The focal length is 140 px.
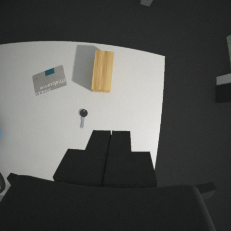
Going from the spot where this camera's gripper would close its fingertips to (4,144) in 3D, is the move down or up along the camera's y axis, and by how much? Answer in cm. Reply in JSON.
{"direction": "down", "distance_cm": 6.1}

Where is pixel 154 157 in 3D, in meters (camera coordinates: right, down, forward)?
(0.104, 0.112, 0.347)

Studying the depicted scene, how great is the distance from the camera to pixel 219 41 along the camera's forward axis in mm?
1294

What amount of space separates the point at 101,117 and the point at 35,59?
0.763ft

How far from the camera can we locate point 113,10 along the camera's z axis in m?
1.11

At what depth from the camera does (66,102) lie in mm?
313

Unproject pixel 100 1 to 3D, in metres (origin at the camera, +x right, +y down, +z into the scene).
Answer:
(-0.185, -1.187, 1.086)

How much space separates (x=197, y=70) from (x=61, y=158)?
1.50 m

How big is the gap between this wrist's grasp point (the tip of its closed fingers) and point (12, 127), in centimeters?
33.0

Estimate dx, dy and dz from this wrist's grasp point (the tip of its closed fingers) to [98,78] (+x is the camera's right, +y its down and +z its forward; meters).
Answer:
(-0.033, -0.095, 0.172)

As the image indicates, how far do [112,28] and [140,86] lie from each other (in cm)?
108.2

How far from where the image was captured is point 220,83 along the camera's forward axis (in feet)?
4.02

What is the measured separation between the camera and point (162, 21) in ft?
3.86

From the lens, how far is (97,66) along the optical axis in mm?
279

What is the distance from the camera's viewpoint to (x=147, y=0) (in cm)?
105.2

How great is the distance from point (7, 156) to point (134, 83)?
0.40 meters

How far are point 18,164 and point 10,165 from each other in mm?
32

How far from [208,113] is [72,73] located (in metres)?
1.49

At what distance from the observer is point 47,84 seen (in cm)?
30.5

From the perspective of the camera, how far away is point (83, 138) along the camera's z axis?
0.32 m

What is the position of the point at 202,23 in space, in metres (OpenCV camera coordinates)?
(1.110, -1.221, 1.252)
